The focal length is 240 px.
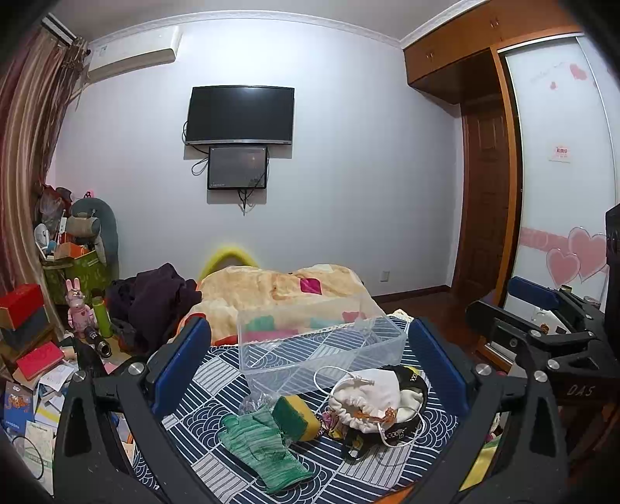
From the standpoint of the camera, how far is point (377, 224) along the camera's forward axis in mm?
1874

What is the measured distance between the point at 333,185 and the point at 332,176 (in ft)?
0.199

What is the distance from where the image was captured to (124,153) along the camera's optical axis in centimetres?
120.7

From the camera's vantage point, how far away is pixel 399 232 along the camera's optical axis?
195.2 cm

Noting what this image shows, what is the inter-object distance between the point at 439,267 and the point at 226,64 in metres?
2.646

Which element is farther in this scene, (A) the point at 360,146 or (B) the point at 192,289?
(A) the point at 360,146

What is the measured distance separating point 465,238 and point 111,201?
3.104 metres

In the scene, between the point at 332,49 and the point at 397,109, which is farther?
the point at 397,109

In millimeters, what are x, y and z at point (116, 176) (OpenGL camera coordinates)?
(-1389, 531, -1222)

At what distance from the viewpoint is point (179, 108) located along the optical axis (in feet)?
4.142

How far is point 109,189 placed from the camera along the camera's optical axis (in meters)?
1.224

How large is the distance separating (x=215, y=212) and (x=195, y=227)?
0.181 metres

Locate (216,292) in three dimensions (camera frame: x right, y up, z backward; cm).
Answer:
(-34.9, -15.7, -83.1)

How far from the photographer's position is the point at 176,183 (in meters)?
1.388

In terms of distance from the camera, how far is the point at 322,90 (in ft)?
4.932

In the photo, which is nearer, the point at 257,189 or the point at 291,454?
the point at 291,454

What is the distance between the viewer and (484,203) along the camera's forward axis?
1.749 meters

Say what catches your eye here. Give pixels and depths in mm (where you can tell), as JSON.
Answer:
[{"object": "green glove", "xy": [264, 442], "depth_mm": 206}, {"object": "clear plastic bin", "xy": [318, 349]}, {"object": "white drawstring pouch", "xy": [366, 399], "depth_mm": 237}, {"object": "wardrobe", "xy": [558, 194]}, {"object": "orange blanket", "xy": [279, 291], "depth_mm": 870}, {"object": "blue-and-white patterned cloth", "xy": [217, 392], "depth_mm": 310}]
